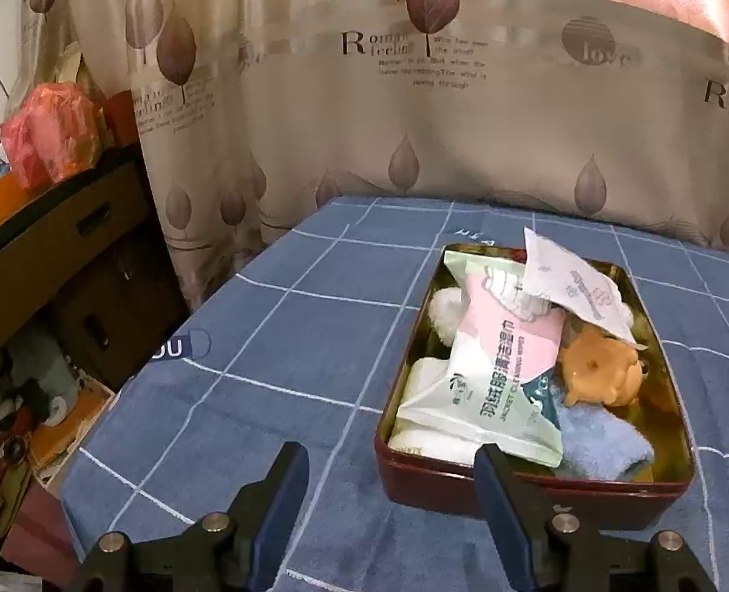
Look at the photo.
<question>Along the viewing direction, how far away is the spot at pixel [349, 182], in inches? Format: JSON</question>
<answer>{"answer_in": 24.2}</answer>
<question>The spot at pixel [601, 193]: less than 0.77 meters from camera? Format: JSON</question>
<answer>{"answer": true}</answer>
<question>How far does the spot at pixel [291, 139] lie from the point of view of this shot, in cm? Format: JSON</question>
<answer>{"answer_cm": 57.7}</answer>
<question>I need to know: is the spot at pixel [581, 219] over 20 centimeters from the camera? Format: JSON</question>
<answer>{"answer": true}</answer>
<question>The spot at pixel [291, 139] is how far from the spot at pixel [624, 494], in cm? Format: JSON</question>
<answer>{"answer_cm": 62.5}</answer>
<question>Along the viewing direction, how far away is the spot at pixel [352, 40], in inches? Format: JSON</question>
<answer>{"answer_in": 18.8}</answer>
